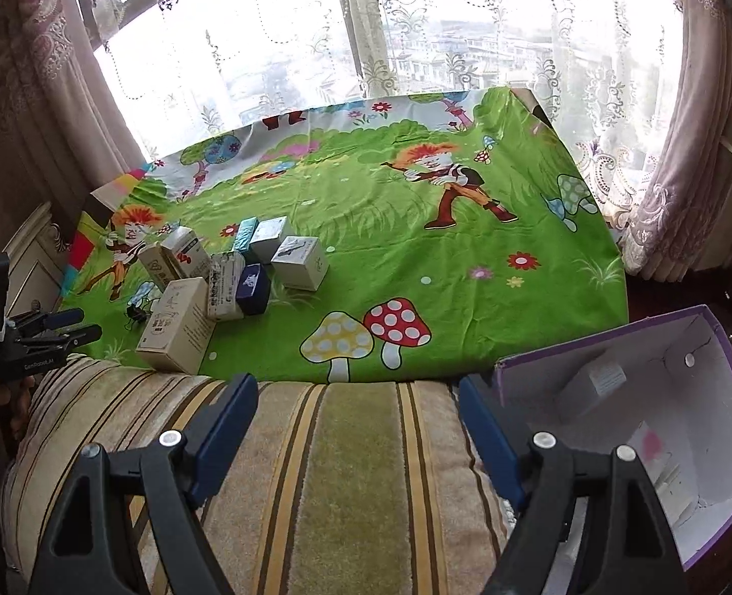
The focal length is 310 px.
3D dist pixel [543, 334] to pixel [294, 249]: 10 inches.
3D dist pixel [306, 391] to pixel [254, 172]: 21 inches.
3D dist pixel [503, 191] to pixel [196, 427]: 17 inches.
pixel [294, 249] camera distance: 12 inches.
